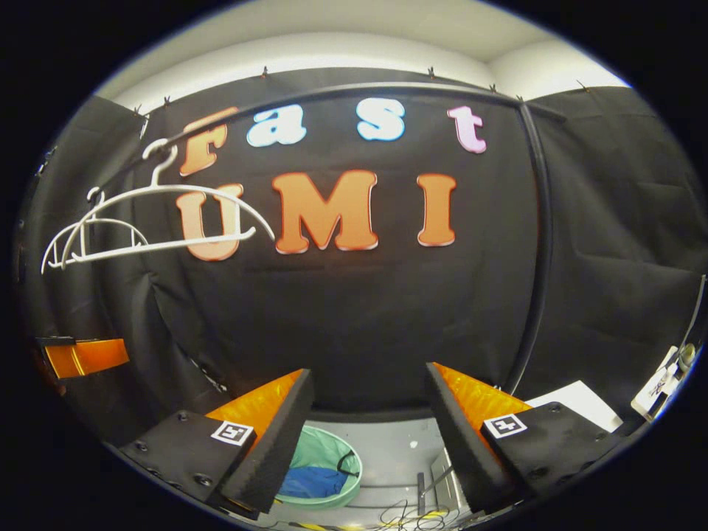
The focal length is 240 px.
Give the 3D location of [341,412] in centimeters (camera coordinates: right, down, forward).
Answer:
(-8.1, 94.5, 110.0)

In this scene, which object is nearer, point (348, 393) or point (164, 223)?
point (164, 223)

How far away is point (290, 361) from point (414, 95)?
56.76 inches

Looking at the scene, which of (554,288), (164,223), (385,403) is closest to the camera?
(164,223)

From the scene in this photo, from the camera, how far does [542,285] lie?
2.811 ft

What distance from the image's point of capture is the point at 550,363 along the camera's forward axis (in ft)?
3.264

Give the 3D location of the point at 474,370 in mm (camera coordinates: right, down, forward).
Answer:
(641, 635, 1027)

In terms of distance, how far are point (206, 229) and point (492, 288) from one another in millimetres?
1207

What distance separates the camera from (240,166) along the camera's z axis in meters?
0.727

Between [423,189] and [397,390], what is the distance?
108.5cm

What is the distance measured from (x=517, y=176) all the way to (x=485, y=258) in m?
0.493

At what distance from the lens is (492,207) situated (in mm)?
855

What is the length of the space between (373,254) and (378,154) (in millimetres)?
423

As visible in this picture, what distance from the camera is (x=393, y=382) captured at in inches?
40.60

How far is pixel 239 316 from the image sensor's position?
2.857 feet

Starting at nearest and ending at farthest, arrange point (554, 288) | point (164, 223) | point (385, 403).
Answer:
point (164, 223) < point (554, 288) < point (385, 403)

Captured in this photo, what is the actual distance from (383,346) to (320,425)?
0.800 meters

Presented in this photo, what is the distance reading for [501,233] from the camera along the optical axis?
877mm

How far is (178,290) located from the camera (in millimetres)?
780

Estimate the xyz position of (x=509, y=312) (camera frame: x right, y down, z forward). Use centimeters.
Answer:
(76.3, 25.6, 95.6)

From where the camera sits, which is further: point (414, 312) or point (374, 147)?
point (414, 312)

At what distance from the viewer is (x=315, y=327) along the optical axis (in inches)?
36.07
